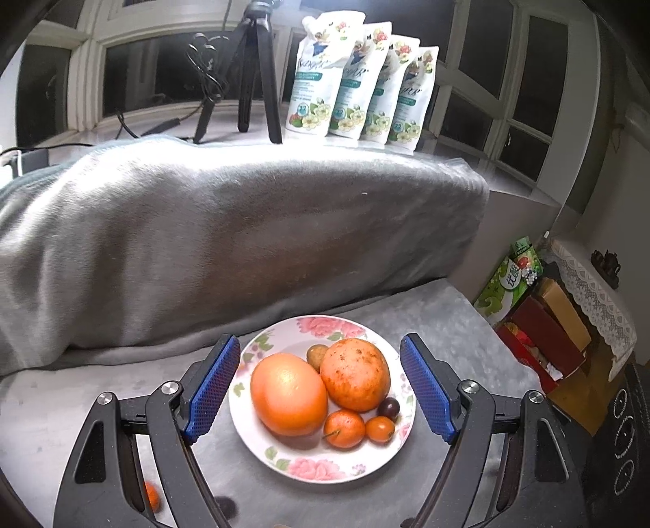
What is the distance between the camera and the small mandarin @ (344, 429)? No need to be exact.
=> approx. 7 in
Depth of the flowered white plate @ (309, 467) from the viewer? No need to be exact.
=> approx. 6 in
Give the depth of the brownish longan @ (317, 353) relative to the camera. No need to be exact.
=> approx. 9 in
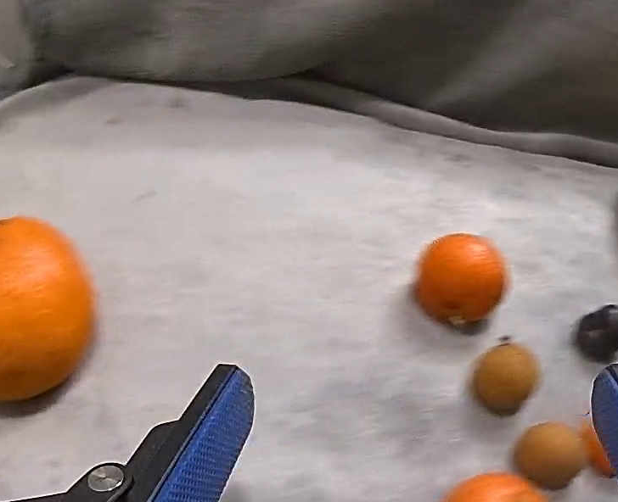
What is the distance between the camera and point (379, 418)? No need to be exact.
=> approx. 8 in
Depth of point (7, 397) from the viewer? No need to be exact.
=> approx. 7 in
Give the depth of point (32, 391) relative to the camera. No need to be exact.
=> approx. 7 in
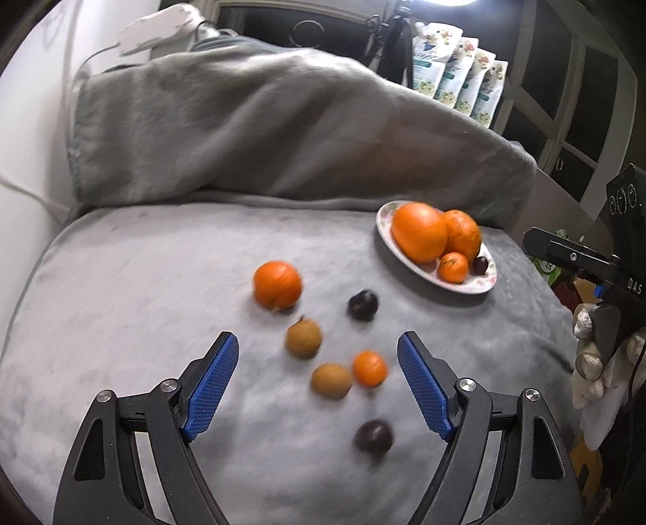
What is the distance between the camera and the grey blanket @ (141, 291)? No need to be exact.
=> approx. 7 in
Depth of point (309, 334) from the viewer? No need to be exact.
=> approx. 7 in
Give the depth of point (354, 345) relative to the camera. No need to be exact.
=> approx. 8 in
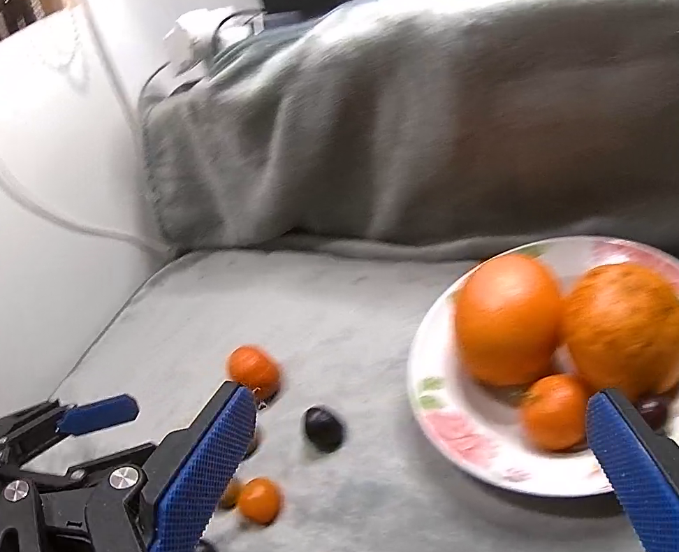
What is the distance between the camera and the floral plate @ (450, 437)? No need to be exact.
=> approx. 8 in
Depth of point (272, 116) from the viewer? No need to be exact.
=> approx. 14 in
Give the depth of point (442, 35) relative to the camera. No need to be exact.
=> approx. 9 in
